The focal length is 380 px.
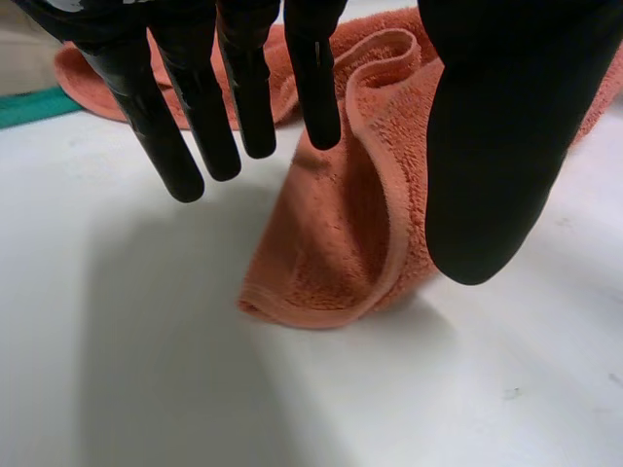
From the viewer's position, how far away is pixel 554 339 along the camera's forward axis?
0.815 ft

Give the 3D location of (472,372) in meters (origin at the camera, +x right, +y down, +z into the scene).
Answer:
(0.097, 0.082, 0.231)

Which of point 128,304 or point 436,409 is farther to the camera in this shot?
point 128,304

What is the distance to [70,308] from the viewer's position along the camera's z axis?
250mm

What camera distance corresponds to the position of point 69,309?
24.9cm

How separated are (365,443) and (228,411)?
7.7cm

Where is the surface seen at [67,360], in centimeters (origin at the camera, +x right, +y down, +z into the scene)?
(-14.7, 7.4, 22.7)

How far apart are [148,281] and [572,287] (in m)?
0.30

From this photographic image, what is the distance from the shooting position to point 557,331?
25.2 centimetres

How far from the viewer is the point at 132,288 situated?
0.26 metres

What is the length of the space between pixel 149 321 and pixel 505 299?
243 mm

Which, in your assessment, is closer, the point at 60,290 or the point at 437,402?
the point at 437,402

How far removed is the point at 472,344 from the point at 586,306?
0.09 meters

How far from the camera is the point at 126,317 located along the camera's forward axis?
24.8 centimetres

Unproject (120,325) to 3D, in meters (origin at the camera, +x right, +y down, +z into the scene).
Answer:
(-0.124, 0.057, 0.244)

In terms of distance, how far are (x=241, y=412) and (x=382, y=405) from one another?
0.08 m

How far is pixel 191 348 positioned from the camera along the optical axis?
0.778 feet

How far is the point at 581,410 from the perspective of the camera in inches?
8.61

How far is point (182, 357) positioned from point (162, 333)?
2.3 centimetres

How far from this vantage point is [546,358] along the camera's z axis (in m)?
0.24
